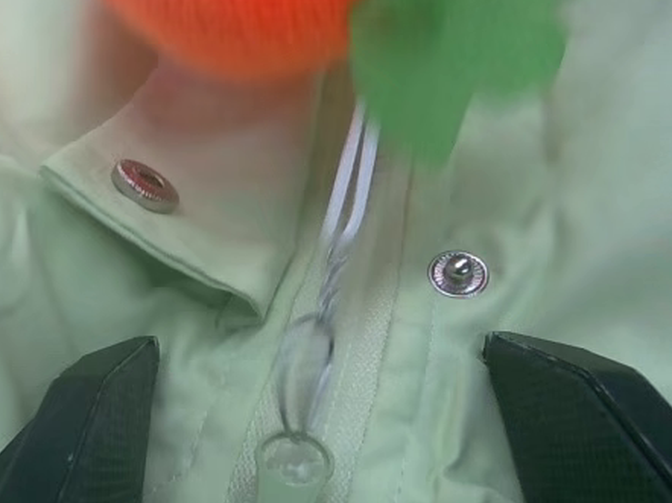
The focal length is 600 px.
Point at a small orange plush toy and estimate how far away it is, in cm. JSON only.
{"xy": [440, 26], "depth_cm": 7.9}
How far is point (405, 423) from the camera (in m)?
0.09
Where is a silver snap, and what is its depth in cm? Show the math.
Location: (145, 186)
Endpoints: (114, 167), (175, 206)
Apparent span = sqrt((175 - 114)^2 + (206 - 167)^2) = 72 px
True span: about 1.2 cm
Distance = focal length * true span / apparent span = 600 * 1.2 / 72 = 10.0 cm
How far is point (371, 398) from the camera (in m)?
0.09
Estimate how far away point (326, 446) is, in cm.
8.8
